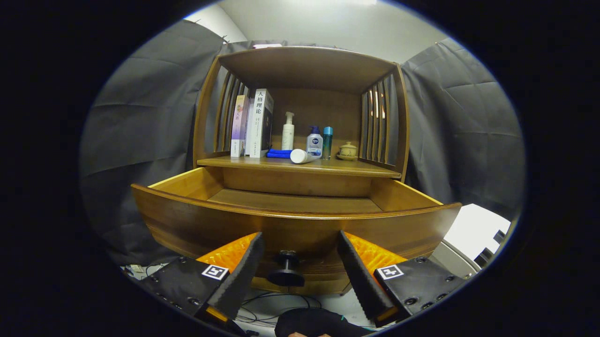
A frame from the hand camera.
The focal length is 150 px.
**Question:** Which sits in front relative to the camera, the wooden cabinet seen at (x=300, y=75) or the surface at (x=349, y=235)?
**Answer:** Going with the surface at (x=349, y=235).

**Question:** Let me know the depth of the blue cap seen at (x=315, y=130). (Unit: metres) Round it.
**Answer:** Looks like 0.55 metres.

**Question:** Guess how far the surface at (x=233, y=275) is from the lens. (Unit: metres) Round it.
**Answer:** Maybe 0.06 metres.

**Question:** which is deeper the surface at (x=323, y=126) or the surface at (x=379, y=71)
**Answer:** The surface at (x=323, y=126) lies farther out.

